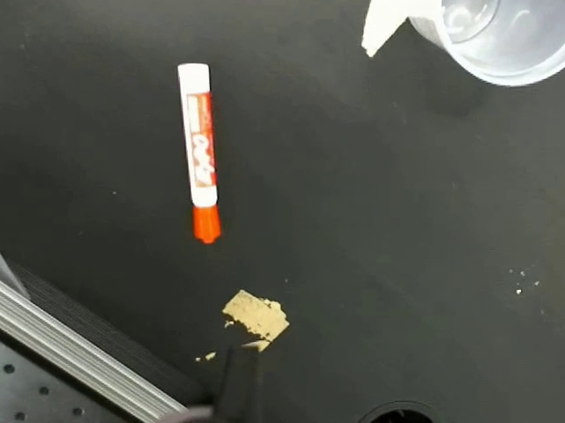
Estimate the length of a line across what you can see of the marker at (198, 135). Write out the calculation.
Real size ≈ 12.4 cm
Opposite edges: (193, 64), (206, 243)
Size in pixels = √((206 - 193)² + (243 - 64)²) = 179 px
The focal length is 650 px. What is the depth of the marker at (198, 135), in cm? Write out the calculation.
Depth = focal length × real size / size in pixels = 650 × 12.4 / 179 = 45.0 cm
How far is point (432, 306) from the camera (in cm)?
53.7
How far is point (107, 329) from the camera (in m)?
0.500
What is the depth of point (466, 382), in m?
0.575
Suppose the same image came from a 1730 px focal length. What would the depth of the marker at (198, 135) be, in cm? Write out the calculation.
Depth = focal length × real size / size in pixels = 1730 × 12.4 / 179 = 119.8 cm
